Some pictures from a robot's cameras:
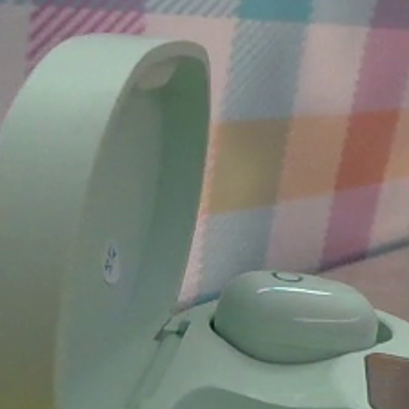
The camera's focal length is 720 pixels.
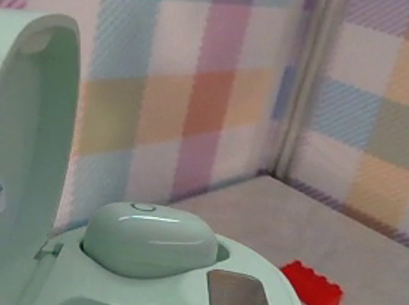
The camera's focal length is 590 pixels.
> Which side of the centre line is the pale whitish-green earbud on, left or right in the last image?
left
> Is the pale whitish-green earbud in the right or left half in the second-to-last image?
right
